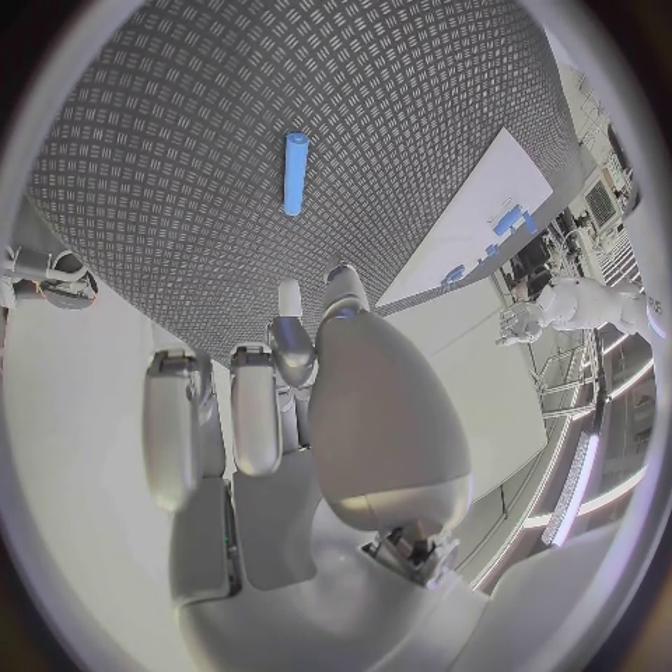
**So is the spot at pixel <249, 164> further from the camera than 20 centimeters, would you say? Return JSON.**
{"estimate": false}

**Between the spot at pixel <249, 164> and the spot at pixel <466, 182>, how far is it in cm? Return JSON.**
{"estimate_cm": 24.5}

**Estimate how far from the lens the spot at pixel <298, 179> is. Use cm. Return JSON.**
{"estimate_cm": 11.3}

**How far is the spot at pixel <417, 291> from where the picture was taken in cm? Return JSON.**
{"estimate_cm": 49.8}

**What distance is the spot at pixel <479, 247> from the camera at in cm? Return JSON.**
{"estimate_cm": 35.3}

